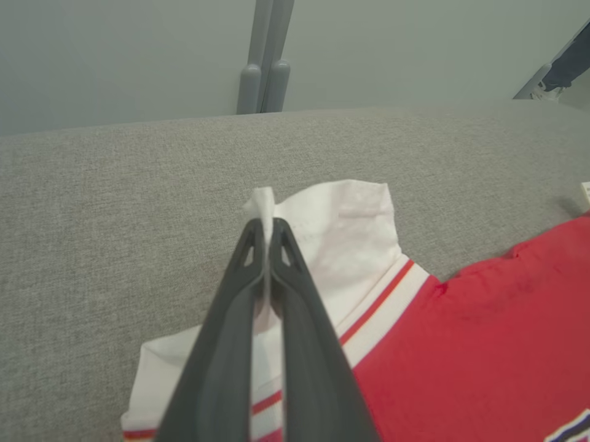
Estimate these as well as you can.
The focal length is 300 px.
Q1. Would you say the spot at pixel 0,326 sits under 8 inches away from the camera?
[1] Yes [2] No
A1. 1

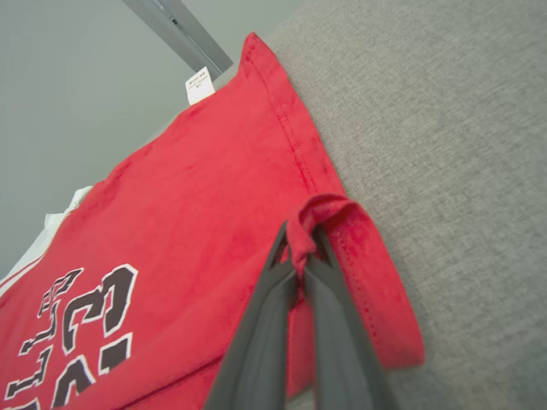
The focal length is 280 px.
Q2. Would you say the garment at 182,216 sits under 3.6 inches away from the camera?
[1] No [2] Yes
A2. 1

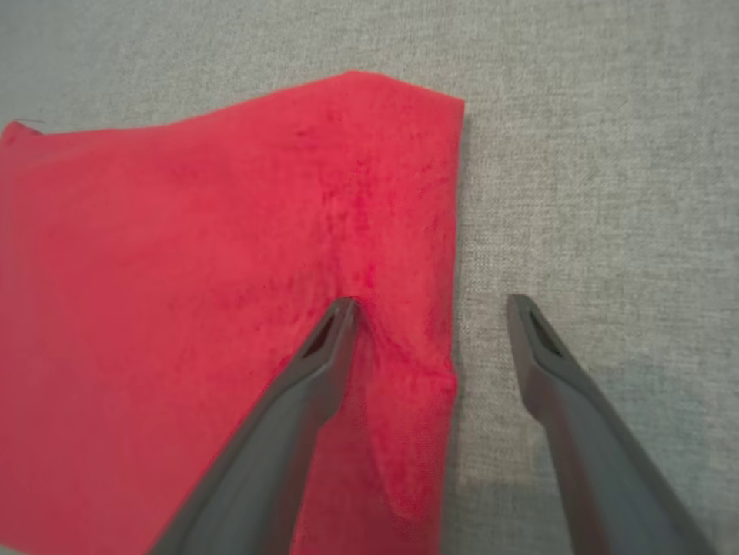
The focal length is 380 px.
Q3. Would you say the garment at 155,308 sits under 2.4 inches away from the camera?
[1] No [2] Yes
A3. 1

